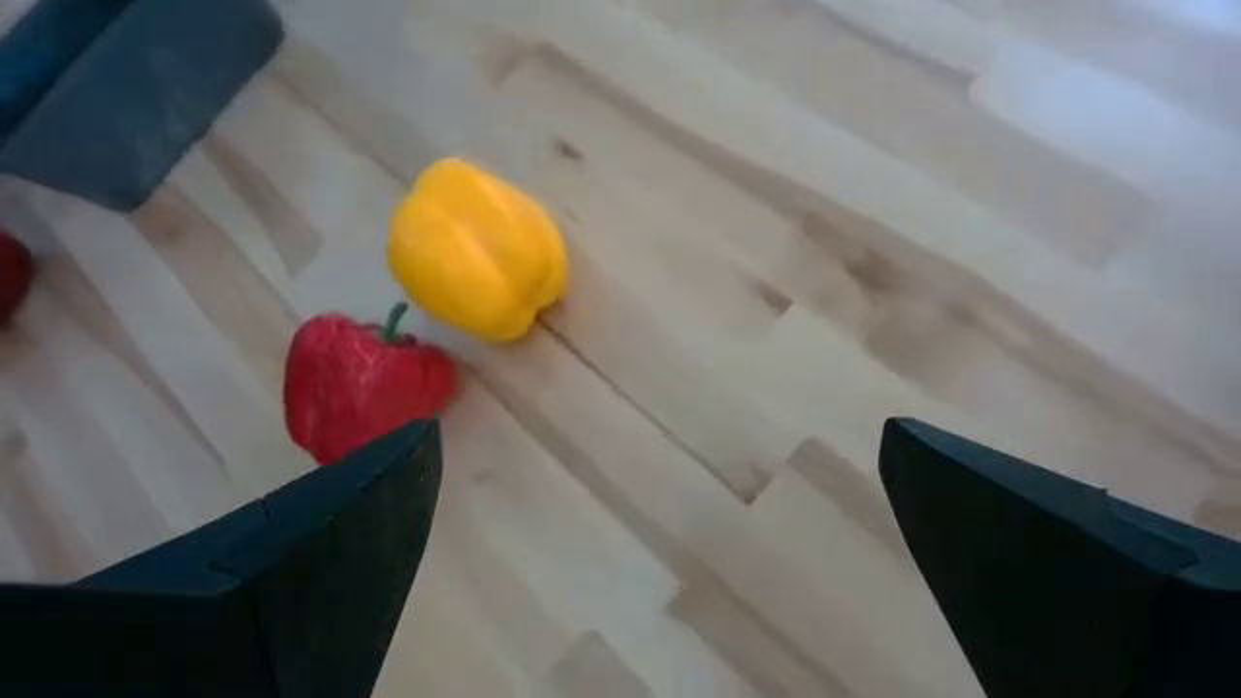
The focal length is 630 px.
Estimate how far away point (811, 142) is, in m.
0.32
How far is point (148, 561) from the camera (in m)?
0.06
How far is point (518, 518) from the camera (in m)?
0.31
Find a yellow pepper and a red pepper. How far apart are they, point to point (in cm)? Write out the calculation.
Yellow pepper: at (476, 245), depth ≈ 27.6 cm
Red pepper: at (369, 379), depth ≈ 28.0 cm
Difference in the image plane ≈ 7.6 cm
Depth difference = 28.0 − 27.6 = 0.4 cm
Total distance = √(difference in the image plane² + depth difference²) = √(7.6² + 0.4²) = 7.6 cm
